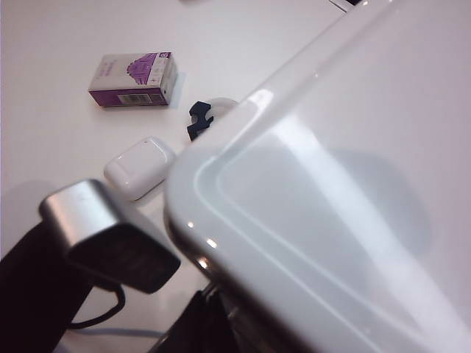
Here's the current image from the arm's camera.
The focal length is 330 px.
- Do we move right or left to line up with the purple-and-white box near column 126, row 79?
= left
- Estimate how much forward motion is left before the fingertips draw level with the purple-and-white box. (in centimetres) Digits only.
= 26.2
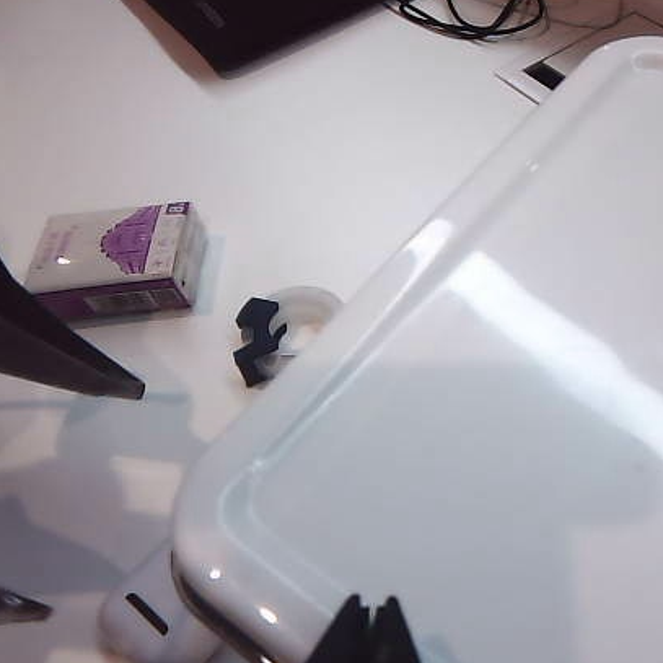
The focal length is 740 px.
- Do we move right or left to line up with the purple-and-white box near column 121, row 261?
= left
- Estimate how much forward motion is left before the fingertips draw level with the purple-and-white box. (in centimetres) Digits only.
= 25.7
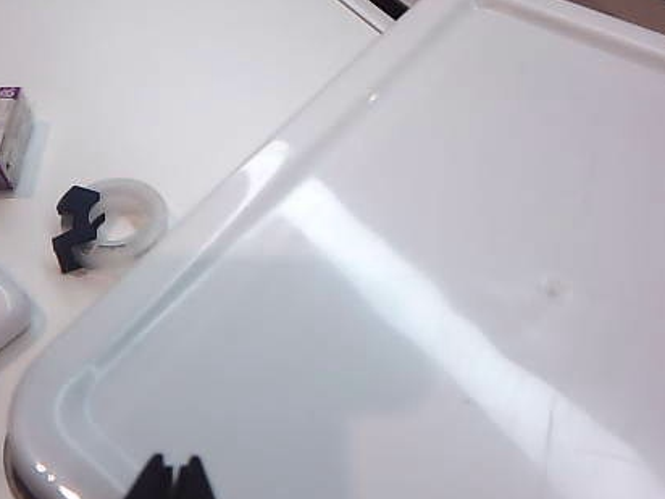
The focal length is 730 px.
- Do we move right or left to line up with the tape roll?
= left
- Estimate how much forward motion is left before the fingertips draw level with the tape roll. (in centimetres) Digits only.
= 23.6
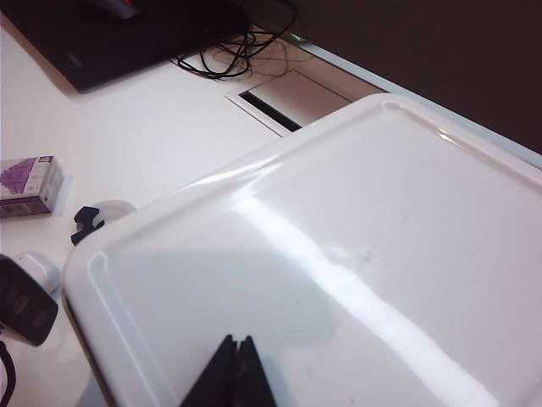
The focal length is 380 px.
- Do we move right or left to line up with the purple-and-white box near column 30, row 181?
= left
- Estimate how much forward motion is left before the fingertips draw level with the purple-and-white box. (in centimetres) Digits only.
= 23.2
